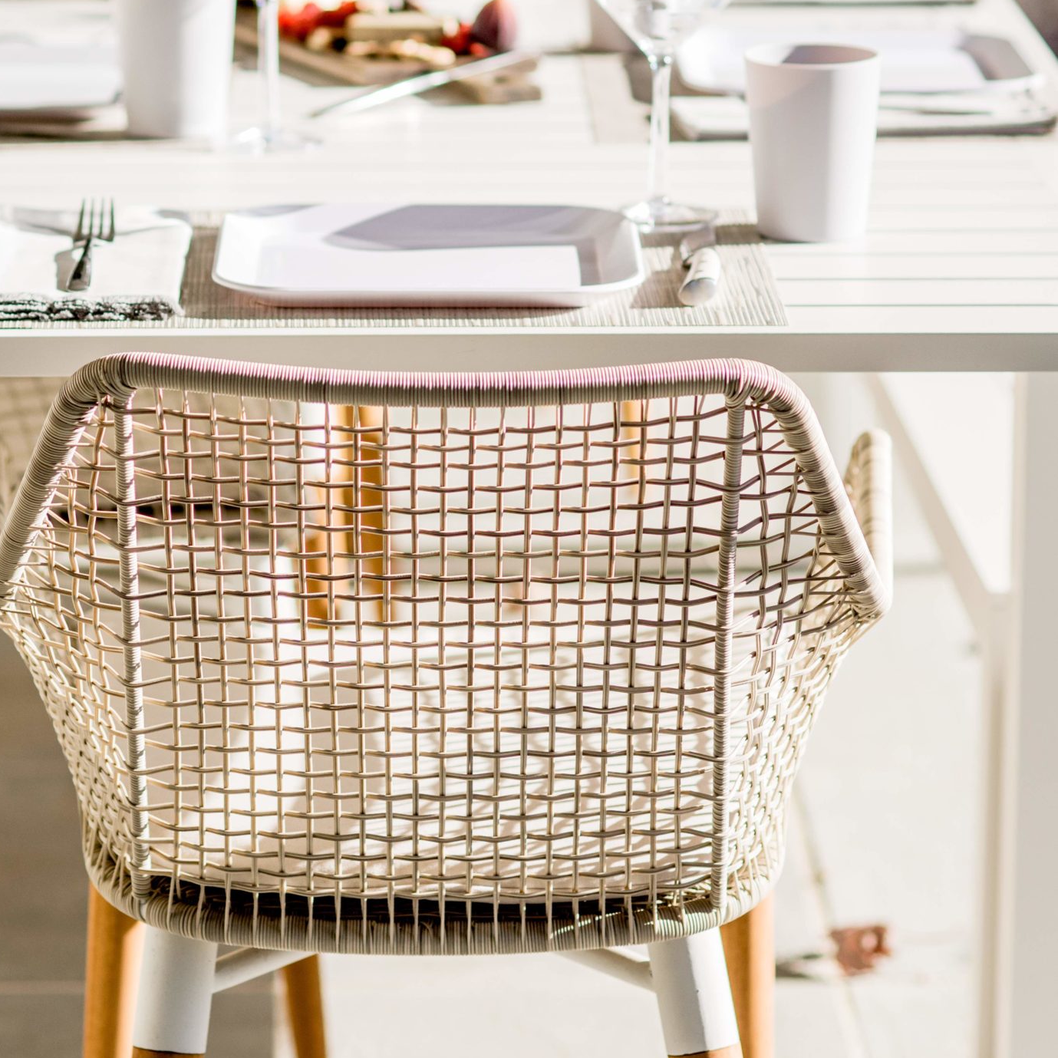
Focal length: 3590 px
**Determine the length of the white square plate located at column 429, row 256. In feet, please. Return JSON.**
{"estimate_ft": 0.9}

**How much distance separates the camera from the grey woven placemat located at column 609, row 313? In feet, please. Return JSON.**
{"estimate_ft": 7.3}

